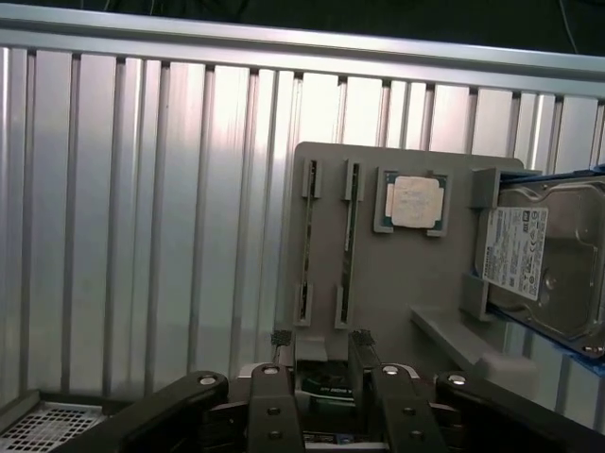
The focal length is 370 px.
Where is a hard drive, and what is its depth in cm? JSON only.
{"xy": [539, 256], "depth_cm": 24.3}
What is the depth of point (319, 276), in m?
0.334
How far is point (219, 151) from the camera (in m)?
0.337
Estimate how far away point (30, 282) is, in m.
0.340
